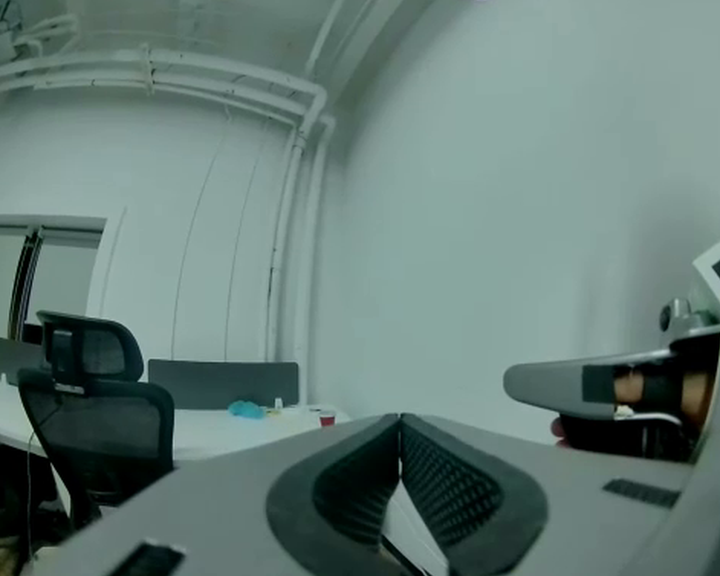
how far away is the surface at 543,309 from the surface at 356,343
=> approximately 0.98 meters
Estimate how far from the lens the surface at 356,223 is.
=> approximately 1.47 meters
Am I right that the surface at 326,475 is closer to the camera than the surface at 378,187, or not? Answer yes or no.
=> yes
